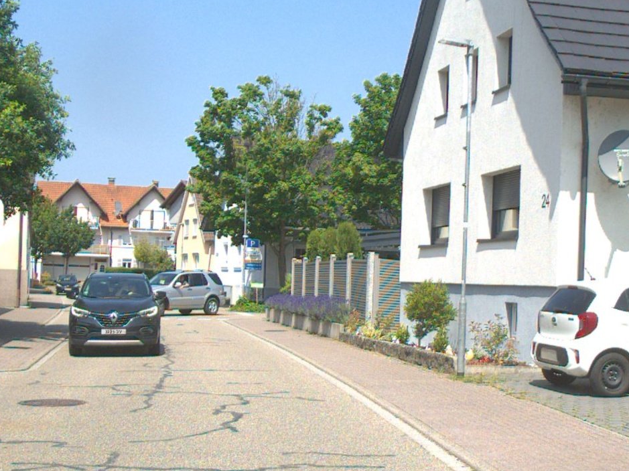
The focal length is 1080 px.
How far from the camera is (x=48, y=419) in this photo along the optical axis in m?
11.4

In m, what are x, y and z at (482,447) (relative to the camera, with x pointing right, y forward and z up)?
(1.53, 9.80, -1.84)

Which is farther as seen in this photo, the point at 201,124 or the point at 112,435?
the point at 201,124

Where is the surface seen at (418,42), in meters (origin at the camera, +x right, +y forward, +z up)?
(2.33, 24.55, 4.14)

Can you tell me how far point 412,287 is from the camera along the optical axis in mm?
25180

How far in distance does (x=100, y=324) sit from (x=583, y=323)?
1058 cm

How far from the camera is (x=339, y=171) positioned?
5208 centimetres

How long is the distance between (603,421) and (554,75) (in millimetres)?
7535

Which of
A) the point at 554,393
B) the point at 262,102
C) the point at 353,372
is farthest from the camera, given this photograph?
the point at 262,102

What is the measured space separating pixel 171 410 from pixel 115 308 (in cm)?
957

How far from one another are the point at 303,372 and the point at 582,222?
498 centimetres

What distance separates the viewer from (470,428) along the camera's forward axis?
10993 mm

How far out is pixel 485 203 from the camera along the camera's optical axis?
20761mm

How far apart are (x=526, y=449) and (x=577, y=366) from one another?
188 inches

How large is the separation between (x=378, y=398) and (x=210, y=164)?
39.7 m

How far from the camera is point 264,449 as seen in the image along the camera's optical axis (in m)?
9.65

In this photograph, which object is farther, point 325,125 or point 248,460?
point 325,125

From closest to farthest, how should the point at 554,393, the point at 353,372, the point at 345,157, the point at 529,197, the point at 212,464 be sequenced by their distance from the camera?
the point at 212,464 < the point at 554,393 < the point at 353,372 < the point at 529,197 < the point at 345,157

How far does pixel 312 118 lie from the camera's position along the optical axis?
51813 millimetres

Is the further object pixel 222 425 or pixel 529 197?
pixel 529 197

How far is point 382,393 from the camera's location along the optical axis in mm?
13929

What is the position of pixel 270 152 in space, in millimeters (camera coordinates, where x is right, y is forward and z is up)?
(-2040, 49755, 3624)

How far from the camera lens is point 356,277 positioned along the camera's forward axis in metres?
28.1
